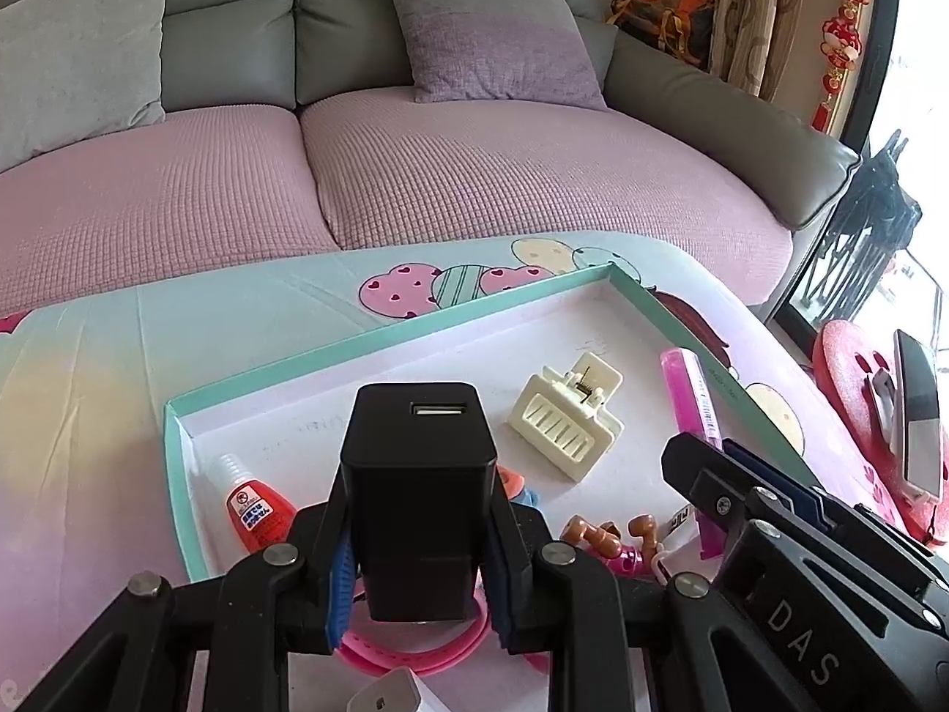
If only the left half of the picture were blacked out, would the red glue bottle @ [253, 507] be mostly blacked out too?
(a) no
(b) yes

b

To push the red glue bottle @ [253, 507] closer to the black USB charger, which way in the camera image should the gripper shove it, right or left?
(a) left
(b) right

b

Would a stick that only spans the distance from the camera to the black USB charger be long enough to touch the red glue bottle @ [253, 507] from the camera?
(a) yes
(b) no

b

